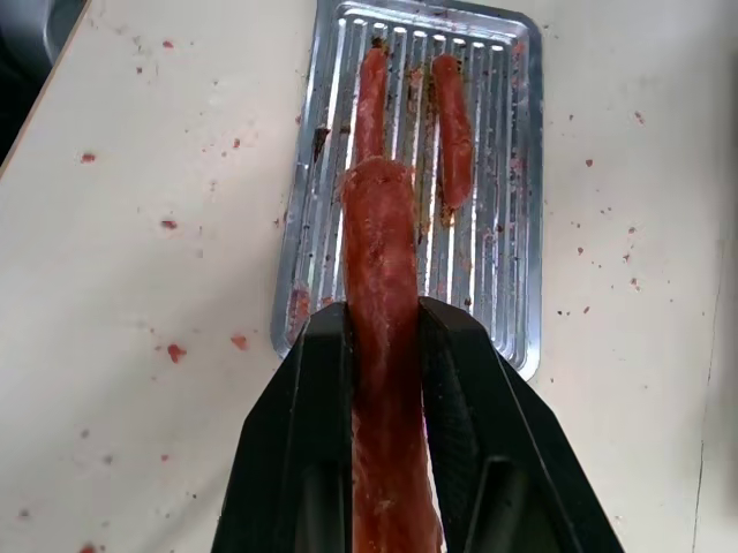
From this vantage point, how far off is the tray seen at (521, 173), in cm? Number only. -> 26.4
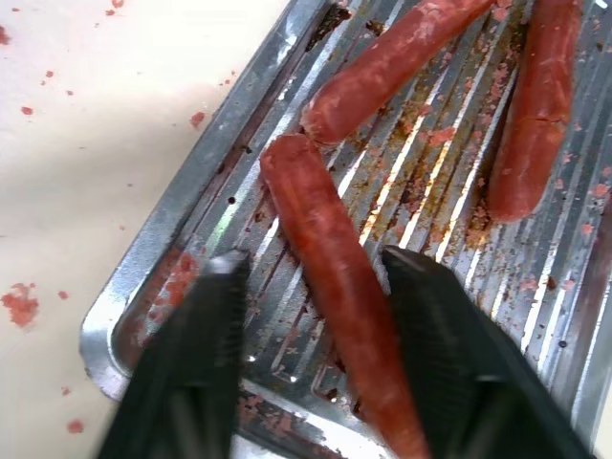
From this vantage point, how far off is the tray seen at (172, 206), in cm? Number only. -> 11.0
